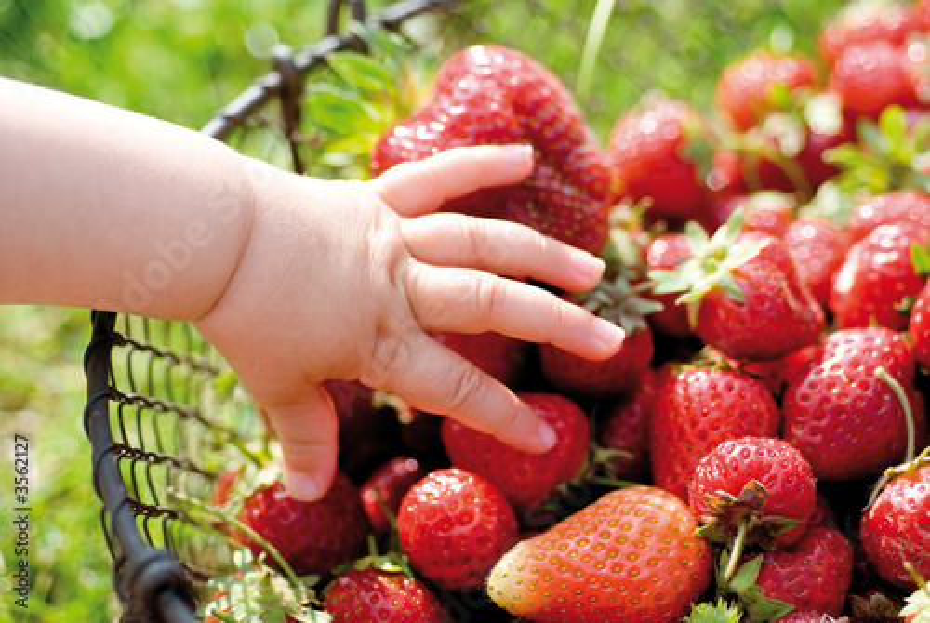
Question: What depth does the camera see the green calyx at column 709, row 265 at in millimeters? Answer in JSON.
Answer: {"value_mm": 357}

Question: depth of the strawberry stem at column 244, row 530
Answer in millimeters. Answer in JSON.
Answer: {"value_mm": 335}

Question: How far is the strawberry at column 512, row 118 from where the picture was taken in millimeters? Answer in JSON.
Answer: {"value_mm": 360}

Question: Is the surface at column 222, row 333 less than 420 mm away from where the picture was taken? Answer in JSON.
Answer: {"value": true}

